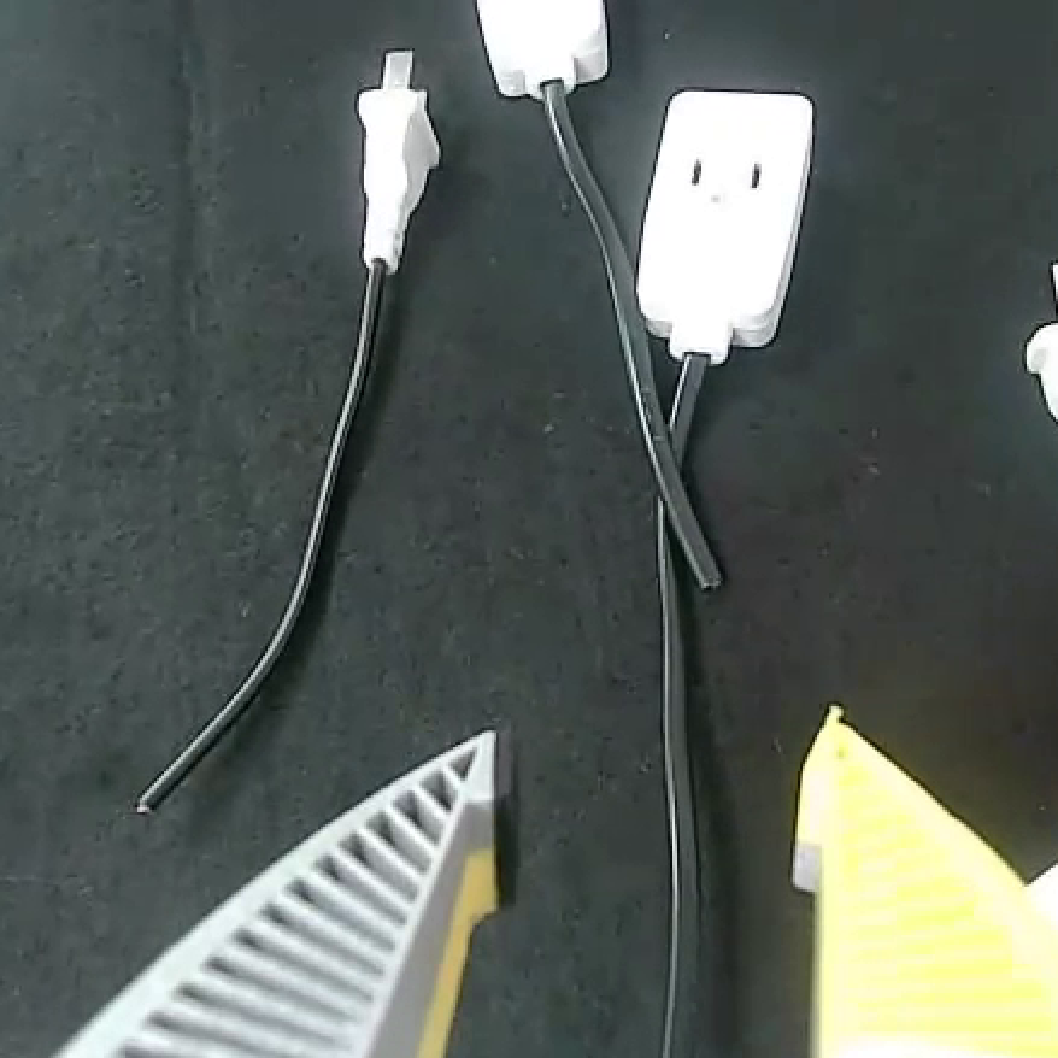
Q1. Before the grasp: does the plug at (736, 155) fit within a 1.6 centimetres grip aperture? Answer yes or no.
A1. no

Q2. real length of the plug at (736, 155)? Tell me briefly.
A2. About 5.4 centimetres, I think.

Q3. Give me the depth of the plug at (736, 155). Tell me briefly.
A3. Around 22.2 centimetres.

